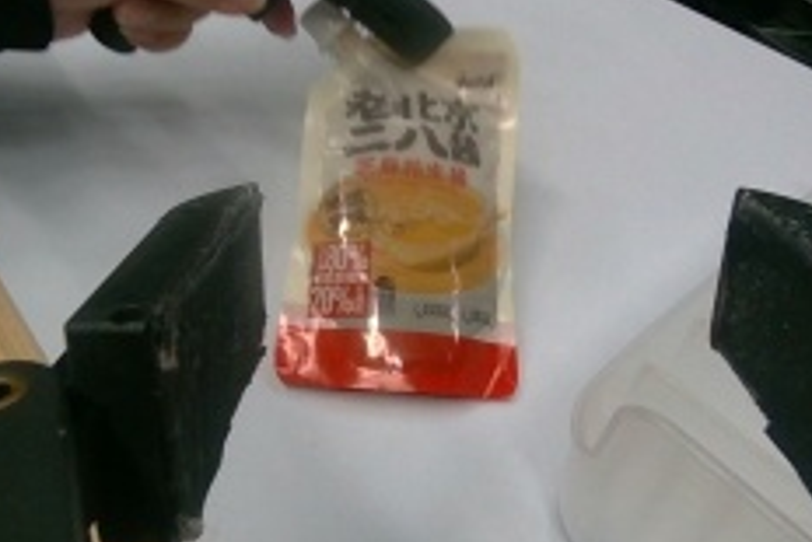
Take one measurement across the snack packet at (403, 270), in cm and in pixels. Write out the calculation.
Real size ≈ 13.5 cm
Edges: (395, 389), (417, 68)
Size in pixels = √((417 − 395)² + (389 − 68)²) = 322 px
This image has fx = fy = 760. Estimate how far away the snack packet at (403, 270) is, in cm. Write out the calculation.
Distance from the camera = focal length × real size ÷ size in pixels = 760 × 13.5 ÷ 322 = 31.9 cm
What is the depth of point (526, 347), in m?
0.308
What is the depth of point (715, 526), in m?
0.181
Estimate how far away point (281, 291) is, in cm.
31.8
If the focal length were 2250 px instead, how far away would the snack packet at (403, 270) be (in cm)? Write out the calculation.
Distance from the camera = focal length × real size ÷ size in pixels = 2250 × 13.5 ÷ 322 = 94.3 cm
